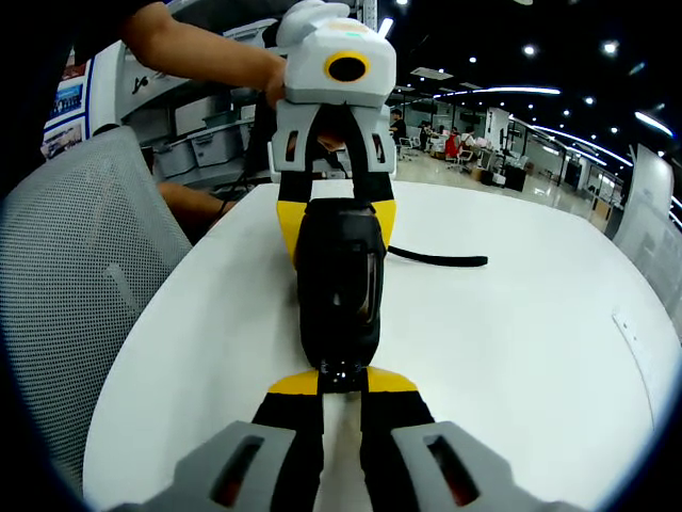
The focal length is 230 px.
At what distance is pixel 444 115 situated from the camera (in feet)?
15.39

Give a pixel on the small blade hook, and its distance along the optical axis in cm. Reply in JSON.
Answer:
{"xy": [339, 373], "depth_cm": 11.0}

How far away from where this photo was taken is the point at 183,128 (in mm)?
1138

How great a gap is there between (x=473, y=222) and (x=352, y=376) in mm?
315

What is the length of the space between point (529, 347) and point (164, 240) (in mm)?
397

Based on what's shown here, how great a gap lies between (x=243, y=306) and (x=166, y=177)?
1690 mm

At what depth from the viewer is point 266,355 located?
13.6cm

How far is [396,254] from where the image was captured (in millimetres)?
231

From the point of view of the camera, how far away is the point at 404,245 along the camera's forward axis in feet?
0.83

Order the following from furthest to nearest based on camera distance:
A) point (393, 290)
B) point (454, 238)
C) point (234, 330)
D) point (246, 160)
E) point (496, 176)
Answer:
point (496, 176) → point (246, 160) → point (454, 238) → point (393, 290) → point (234, 330)

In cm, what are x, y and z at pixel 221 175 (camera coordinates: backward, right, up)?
(-94.9, -62.7, 44.2)

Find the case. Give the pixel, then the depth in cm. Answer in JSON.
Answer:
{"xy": [339, 283], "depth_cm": 10.7}

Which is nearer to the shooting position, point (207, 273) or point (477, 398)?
point (477, 398)

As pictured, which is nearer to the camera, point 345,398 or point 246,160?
point 345,398

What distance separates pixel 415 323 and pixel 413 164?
179.38 inches

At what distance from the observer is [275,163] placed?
14.1cm

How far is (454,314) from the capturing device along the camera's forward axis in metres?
0.17

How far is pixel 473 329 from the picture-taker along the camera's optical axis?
0.15 m

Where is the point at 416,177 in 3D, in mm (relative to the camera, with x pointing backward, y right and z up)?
(-3260, 1112, 1354)
